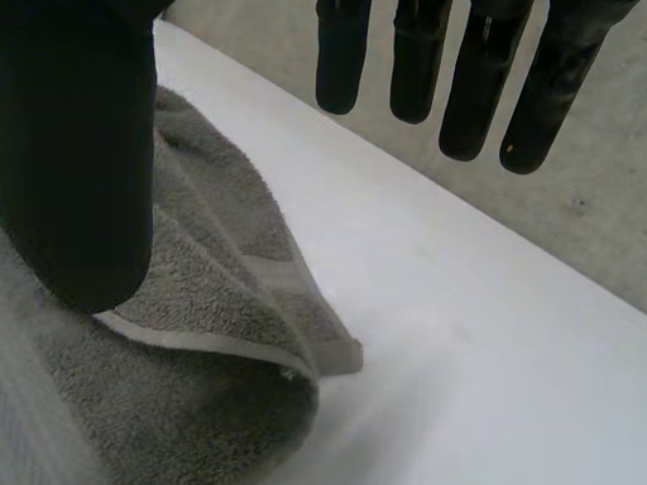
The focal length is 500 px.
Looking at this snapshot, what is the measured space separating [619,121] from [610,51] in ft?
0.274

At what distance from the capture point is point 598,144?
0.603 meters

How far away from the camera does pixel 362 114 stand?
76.2 centimetres

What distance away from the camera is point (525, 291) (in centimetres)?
54.3

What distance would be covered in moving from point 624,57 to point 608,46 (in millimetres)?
23

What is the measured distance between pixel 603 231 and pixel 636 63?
0.662ft

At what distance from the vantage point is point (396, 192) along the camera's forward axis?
0.626 m

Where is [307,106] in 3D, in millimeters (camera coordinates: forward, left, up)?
(793, 25, 216)

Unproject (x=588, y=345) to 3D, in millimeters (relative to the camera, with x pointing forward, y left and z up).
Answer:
(500, -271, -105)

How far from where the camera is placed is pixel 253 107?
698mm

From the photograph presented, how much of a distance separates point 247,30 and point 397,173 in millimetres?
385

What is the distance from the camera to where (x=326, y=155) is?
644 mm

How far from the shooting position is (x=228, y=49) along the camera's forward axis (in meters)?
0.869

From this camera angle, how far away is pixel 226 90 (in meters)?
0.722

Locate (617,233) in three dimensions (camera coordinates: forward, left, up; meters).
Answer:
(0.612, -0.368, 0.012)

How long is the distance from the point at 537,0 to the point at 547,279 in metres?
0.344

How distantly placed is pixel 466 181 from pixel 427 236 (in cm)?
18.1

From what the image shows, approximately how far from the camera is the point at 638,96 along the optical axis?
572 millimetres
